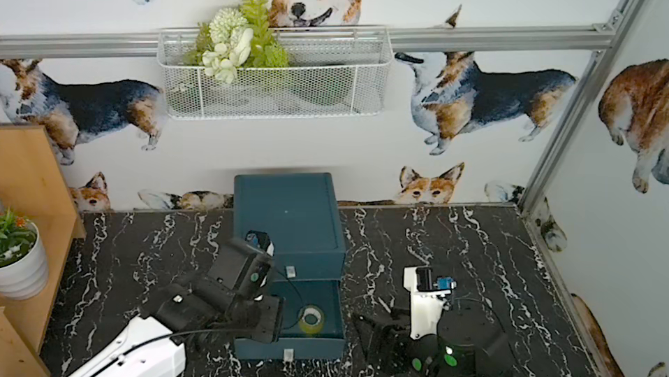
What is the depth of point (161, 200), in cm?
125.7
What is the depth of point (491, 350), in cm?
54.0
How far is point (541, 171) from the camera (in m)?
1.183
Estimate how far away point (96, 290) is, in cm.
109.8
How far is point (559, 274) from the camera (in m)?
1.181
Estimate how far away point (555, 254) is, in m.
1.199
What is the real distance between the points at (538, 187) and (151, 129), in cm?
89.1
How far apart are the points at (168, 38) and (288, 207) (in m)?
0.370
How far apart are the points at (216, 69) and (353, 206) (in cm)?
56.3
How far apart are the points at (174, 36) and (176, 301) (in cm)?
58.2
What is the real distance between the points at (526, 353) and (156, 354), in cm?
78.2
